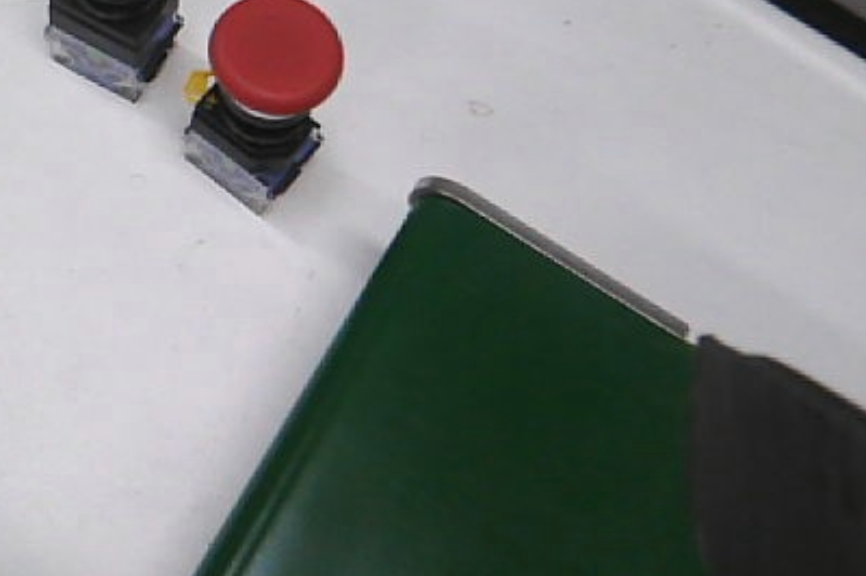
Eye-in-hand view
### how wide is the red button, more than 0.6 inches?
yes

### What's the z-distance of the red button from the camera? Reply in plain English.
11.8 inches.

